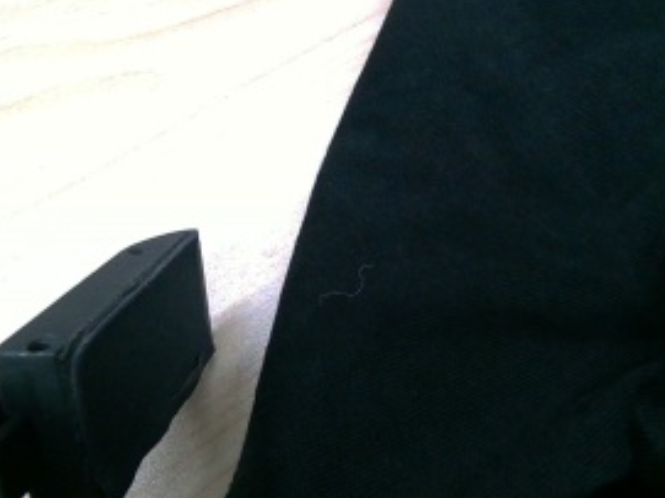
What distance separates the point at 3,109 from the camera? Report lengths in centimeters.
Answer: That's 13.3 centimeters.
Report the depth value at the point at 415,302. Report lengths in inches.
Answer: It's about 3.7 inches away.
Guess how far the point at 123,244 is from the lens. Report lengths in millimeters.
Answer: 116 millimeters.
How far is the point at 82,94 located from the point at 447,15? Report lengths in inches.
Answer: About 3.6 inches, straight-line.
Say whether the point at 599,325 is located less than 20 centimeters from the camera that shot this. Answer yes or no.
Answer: Yes.
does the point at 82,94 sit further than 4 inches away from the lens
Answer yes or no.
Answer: Yes.
